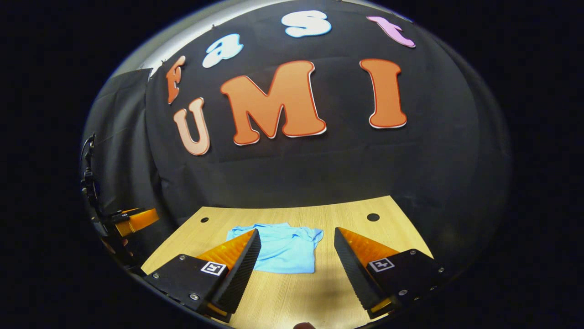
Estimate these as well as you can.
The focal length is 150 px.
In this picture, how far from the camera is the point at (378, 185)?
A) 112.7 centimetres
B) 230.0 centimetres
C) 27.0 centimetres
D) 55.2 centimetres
D) 55.2 centimetres

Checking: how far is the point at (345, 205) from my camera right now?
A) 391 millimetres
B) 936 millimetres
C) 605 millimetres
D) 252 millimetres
C) 605 millimetres

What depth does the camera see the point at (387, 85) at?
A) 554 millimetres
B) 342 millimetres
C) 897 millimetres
B) 342 millimetres

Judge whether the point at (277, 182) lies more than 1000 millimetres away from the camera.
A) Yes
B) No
B) No

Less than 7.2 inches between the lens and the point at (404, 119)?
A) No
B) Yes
A) No

